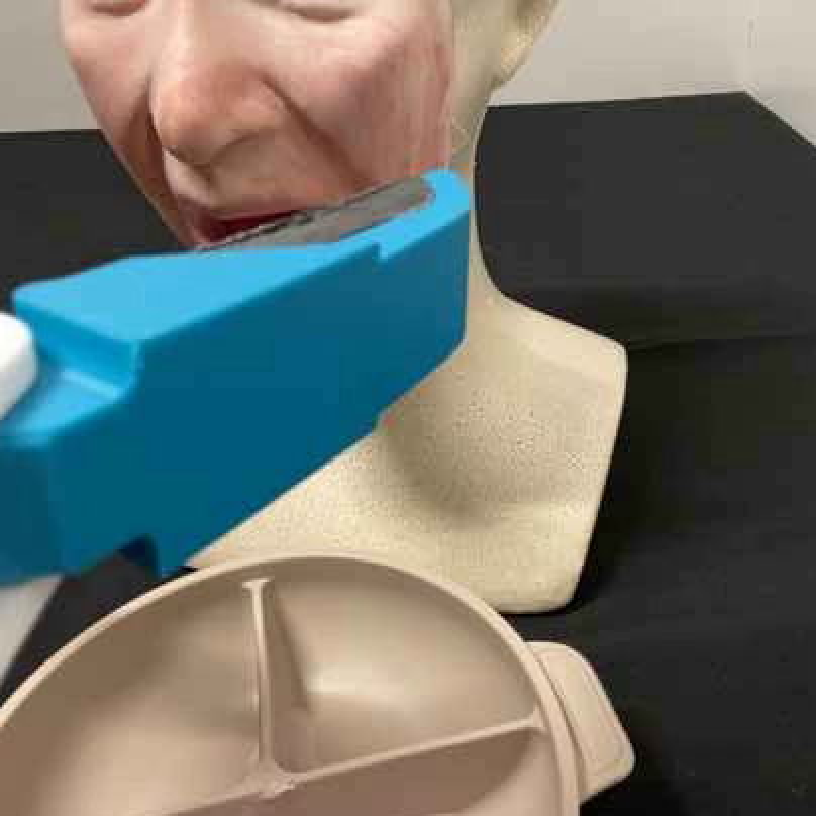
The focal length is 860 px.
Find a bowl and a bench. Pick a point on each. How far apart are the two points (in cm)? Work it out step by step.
Bowl: at (406, 663), depth: about 31.9 cm
Bench: at (792, 421), depth: about 45.8 cm
Difference across the image: about 20.5 cm
Depth difference = 45.8 - 31.9 = 13.9 cm
Straight-line distance = sqrt(difference across the image^2 + depth difference^2) = sqrt(20.5^2 + 13.9^2) = 24.8 cm
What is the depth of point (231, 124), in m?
0.22
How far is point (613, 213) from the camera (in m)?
0.70
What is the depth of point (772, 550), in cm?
38.0
